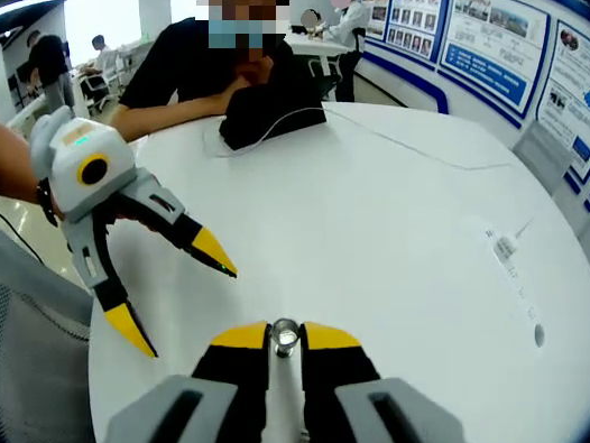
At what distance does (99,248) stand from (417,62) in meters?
3.168

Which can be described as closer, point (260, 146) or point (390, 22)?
point (260, 146)

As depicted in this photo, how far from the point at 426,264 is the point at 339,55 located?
2.124 m

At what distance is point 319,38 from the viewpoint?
1.890m

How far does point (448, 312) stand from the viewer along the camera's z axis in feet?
0.729

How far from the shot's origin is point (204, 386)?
0.168ft

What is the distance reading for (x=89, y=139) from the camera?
0.106 m

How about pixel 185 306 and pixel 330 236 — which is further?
pixel 330 236

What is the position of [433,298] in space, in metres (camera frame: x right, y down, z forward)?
(0.164, 0.093, 0.235)

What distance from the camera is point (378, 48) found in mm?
2658

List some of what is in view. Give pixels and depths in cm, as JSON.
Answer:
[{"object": "seated person", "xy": [243, 60], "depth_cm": 44.6}]

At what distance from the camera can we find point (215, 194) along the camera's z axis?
0.320 m

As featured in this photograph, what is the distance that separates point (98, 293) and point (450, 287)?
0.364 meters

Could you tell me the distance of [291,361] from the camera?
0.189 m

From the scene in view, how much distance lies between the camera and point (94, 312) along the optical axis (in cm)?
18.3

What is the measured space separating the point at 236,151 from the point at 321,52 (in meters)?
1.710

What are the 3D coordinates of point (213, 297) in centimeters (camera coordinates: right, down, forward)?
(-8.2, 7.9, 22.3)
